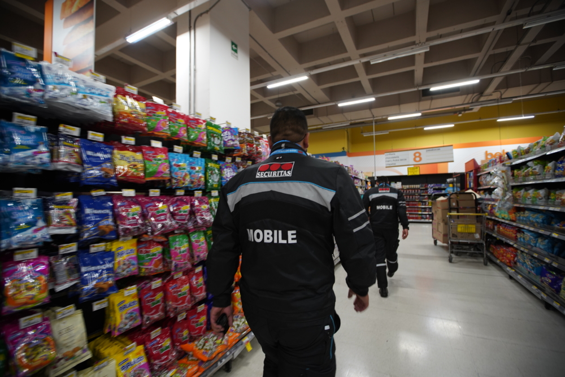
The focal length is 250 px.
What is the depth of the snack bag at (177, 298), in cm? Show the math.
Edges: (173, 278), (177, 314)
Real size: about 25.6 cm
Size in pixels = sqrt((177 - 173)^2 + (314 - 278)^2) = 36 px
Distance from the camera = focal length * real size / size in pixels = 250 * 25.6 / 36 = 177.8 cm
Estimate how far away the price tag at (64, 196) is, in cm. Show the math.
Edges: (54, 196), (73, 195)
Real size: about 8.9 cm
Size in pixels = sqrt((73 - 54)^2 + (196 - 195)^2) = 19 px
Distance from the camera = focal length * real size / size in pixels = 250 * 8.9 / 19 = 117.1 cm
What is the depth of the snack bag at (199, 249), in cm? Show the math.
Edges: (196, 230), (202, 260)
Real size: about 23.5 cm
Size in pixels = sqrt((202 - 196)^2 + (260 - 230)^2) = 31 px
Distance from the camera = focal length * real size / size in pixels = 250 * 23.5 / 31 = 189.5 cm
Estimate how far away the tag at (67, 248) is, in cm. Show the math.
Edges: (58, 250), (77, 246)
Real size: about 9.2 cm
Size in pixels = sqrt((77 - 58)^2 + (250 - 246)^2) = 19 px
Distance from the camera = focal length * real size / size in pixels = 250 * 9.2 / 19 = 121.1 cm
